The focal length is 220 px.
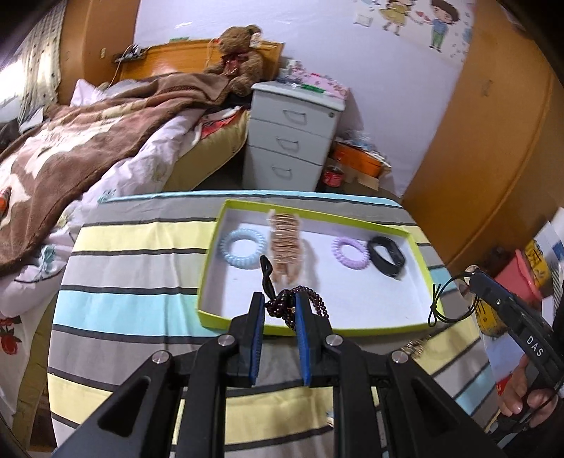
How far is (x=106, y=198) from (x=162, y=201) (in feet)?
0.70

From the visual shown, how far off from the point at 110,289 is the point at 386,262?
0.34 m

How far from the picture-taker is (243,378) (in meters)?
0.06

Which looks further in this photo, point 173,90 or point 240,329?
point 173,90

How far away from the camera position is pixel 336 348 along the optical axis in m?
0.07

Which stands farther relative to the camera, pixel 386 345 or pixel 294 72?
pixel 294 72

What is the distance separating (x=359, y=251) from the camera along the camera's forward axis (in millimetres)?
287

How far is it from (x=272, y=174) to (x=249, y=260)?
0.90 m

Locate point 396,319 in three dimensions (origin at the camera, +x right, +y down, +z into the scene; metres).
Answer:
(0.142, 0.093, 0.224)

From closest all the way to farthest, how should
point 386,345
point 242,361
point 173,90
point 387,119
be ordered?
1. point 242,361
2. point 386,345
3. point 173,90
4. point 387,119

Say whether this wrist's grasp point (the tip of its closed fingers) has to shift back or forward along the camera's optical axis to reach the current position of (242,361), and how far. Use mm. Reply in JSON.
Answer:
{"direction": "back", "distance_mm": 61}

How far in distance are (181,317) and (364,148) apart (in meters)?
1.28

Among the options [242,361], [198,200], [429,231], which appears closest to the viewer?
[242,361]

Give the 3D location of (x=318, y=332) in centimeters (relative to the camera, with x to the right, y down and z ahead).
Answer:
(1.6, 3.7, 8.4)

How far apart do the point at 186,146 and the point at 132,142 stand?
0.19 metres

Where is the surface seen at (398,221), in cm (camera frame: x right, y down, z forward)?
(22.9, -4.0, 36.9)

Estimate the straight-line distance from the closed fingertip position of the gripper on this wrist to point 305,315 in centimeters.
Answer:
3.8

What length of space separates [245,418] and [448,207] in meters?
1.03

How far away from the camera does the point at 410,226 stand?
0.37 meters

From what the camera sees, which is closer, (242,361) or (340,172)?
(242,361)

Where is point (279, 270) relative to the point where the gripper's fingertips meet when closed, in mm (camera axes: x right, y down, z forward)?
(0, -10, 64)

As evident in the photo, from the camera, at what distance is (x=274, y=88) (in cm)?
74.9

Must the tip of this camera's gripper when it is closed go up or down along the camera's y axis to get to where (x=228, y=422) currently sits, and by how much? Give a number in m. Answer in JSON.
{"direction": "down", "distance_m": 0.113}

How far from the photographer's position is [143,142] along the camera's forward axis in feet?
1.60

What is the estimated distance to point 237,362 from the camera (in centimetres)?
6.9

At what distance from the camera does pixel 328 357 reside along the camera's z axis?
0.07 metres

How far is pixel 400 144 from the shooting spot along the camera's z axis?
113.2 cm
